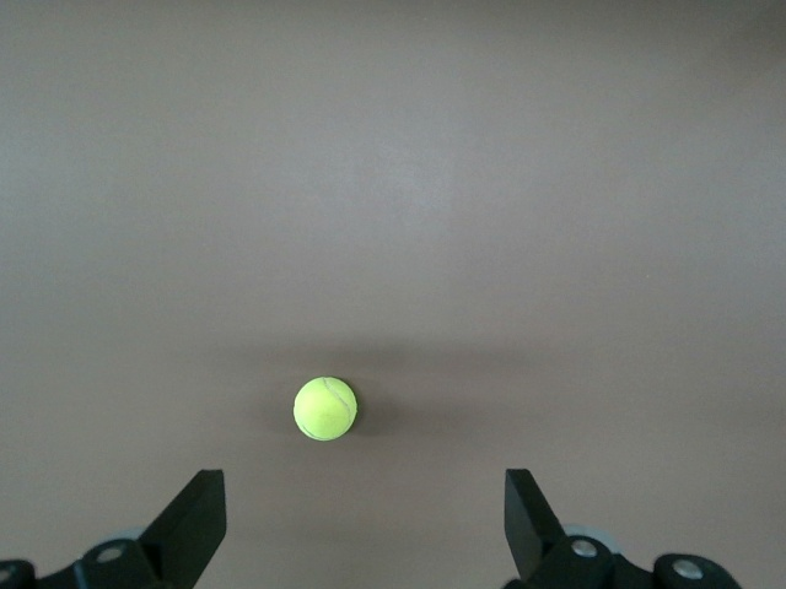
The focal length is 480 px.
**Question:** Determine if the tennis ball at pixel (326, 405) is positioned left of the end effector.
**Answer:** Yep.

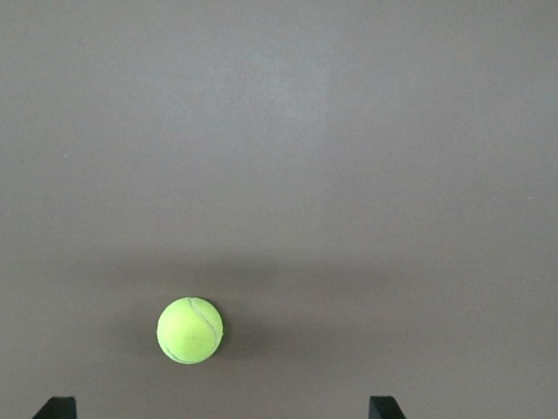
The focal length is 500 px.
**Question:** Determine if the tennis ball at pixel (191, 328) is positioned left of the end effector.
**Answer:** Yep.

